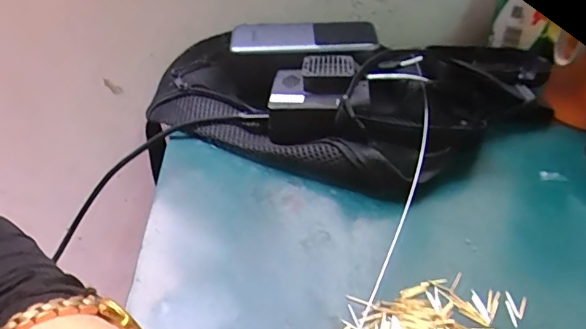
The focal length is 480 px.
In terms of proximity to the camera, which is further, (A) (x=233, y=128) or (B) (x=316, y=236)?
(A) (x=233, y=128)

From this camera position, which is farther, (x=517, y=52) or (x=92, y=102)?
(x=92, y=102)

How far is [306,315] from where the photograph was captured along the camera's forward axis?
0.255 metres

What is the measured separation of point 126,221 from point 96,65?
0.798 ft

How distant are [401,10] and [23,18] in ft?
1.228

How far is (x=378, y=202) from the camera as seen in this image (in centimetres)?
32.5

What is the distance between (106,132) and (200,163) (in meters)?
0.228

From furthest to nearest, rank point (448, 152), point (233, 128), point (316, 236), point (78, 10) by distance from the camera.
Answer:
point (78, 10), point (233, 128), point (448, 152), point (316, 236)

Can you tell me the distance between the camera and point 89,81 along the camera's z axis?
1.738 ft

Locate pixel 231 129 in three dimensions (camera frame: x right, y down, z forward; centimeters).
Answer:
(-5.0, -2.8, 38.9)

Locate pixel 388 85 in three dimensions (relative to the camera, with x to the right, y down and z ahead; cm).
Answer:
(7.8, -6.5, 39.4)

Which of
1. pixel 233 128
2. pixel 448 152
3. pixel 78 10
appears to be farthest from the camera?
pixel 78 10

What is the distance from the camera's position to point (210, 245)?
30.9 cm

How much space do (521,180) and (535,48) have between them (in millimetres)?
154

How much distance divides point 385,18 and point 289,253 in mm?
300

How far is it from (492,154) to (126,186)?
0.479m

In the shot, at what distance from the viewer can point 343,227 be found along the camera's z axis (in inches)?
12.16

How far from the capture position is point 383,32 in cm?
53.6

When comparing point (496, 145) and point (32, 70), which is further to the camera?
point (32, 70)

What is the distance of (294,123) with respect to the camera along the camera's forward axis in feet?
1.184

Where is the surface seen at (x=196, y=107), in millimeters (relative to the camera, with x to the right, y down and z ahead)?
(-84, -50, 422)

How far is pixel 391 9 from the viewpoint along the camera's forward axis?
457mm

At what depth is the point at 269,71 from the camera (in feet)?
1.386
